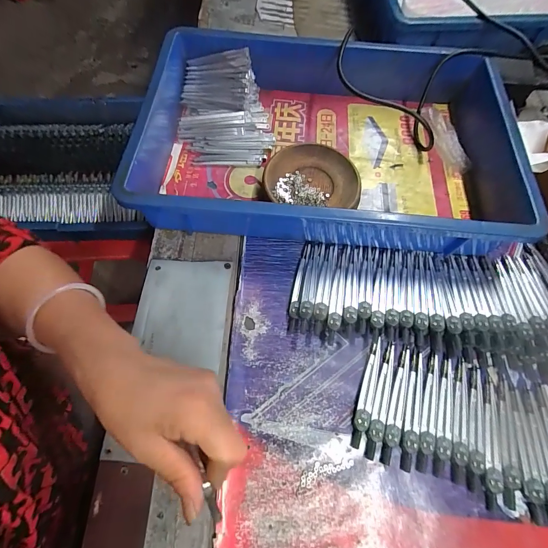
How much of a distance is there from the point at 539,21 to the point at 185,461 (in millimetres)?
677

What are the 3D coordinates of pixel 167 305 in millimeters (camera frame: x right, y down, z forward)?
(-114, 33, 343)

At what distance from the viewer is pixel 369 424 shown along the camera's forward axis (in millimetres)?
309

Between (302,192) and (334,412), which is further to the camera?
(302,192)

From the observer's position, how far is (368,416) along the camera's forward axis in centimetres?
31.1

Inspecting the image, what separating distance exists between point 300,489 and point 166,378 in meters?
0.169

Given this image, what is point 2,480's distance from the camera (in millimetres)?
200

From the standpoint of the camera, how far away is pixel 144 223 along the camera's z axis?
0.505 metres

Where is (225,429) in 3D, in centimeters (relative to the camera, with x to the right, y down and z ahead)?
(-3.2, 10.1, 21.3)

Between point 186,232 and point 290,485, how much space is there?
11.17 inches

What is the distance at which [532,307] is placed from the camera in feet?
1.162

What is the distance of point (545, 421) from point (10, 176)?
0.836 metres

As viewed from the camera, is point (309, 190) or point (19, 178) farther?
point (19, 178)

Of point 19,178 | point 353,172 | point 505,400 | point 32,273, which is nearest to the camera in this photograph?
point 32,273

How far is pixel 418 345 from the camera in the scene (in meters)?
0.340

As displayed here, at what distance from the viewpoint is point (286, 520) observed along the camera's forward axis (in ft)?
0.928

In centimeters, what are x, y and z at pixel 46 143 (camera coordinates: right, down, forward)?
(-40.8, -23.3, 56.6)

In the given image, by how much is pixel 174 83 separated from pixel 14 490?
465mm

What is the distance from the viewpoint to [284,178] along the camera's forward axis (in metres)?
0.392

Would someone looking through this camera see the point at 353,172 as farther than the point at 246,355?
Yes

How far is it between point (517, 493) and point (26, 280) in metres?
0.479

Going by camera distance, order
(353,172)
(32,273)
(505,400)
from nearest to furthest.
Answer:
(32,273)
(505,400)
(353,172)

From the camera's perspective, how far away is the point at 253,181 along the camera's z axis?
1.364 ft
